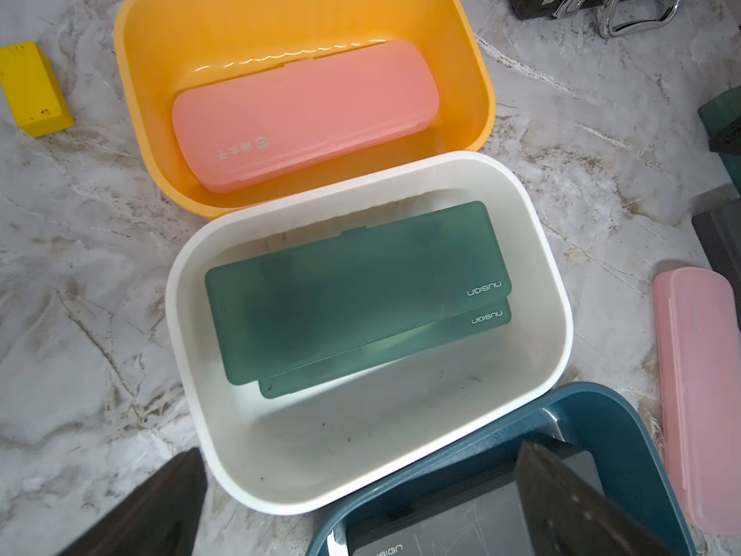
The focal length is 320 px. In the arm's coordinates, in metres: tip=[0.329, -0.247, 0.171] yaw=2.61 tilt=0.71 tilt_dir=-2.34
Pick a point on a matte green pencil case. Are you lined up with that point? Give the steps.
Matte green pencil case: pixel (306, 302)
Going straight down, the gripper lands at: (320, 399)
Gap right in the image ≈ -0.014 m
Gap up in the image ≈ 0.059 m
Image right, in the arm's axes = (cos(yaw), sin(yaw)) = (cos(2.61), sin(2.61)) = (-0.862, 0.507)
Image up, in the arm's axes = (-sin(yaw), cos(yaw)) = (-0.507, -0.862)
Move = gap right × image right + gap up × image up = -0.014 × (-0.862, 0.507) + 0.059 × (-0.507, -0.862) = (-0.018, -0.058) m
Goal = tip + move = (0.329, -0.247) + (-0.018, -0.058) = (0.311, -0.305) m
Length of the move = √((-0.018)² + (-0.058)²) = 0.061 m
Lined up (within 0.02 m)? 0.061 ≥ 0.02, so no
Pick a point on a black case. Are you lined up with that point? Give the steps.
Black case: pixel (740, 230)
Going straight down, the gripper lands at: (320, 399)
Gap right in the image ≈ 0.405 m
Gap up in the image ≈ 0.141 m
Image right, in the arm's axes = (cos(yaw), sin(yaw)) = (cos(2.61), sin(2.61)) = (-0.862, 0.507)
Image up, in the arm's axes = (-sin(yaw), cos(yaw)) = (-0.507, -0.862)
Move = gap right × image right + gap up × image up = 0.405 × (-0.862, 0.507) + 0.141 × (-0.507, -0.862) = (-0.421, 0.084) m
Goal = tip + move = (0.329, -0.247) + (-0.421, 0.084) = (-0.092, -0.163) m
Length of the move = √((-0.421)² + 0.084²) = 0.429 m
Lined up (within 0.02 m)? 0.429 ≥ 0.02, so no
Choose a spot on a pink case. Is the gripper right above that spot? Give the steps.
Pink case: pixel (265, 124)
Going straight down, the gripper lands at: (320, 399)
Gap right in the image ≈ -0.049 m
Gap up in the image ≈ 0.193 m
Image right, in the arm's axes = (cos(yaw), sin(yaw)) = (cos(2.61), sin(2.61)) = (-0.862, 0.507)
Image up, in the arm's axes = (-sin(yaw), cos(yaw)) = (-0.507, -0.862)
Move = gap right × image right + gap up × image up = -0.049 × (-0.862, 0.507) + 0.193 × (-0.507, -0.862) = (-0.056, -0.191) m
Goal = tip + move = (0.329, -0.247) + (-0.056, -0.191) = (0.273, -0.438) m
Length of the move = √((-0.056)² + (-0.191)²) = 0.199 m
Lined up (within 0.02 m)? 0.199 ≥ 0.02, so no
